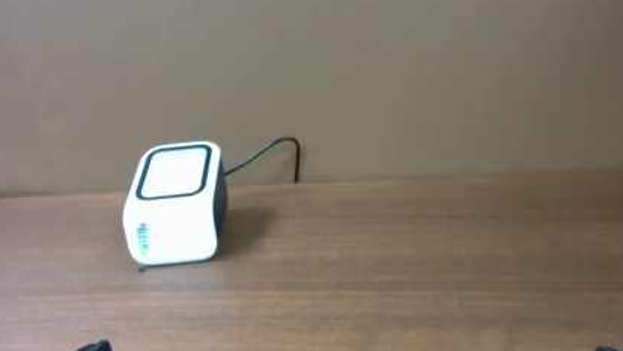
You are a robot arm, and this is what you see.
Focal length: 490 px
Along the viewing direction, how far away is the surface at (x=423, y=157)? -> 0.606 m.
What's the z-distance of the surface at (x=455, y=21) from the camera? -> 0.535 m.
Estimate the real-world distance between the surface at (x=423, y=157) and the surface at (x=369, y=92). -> 0.107 m.
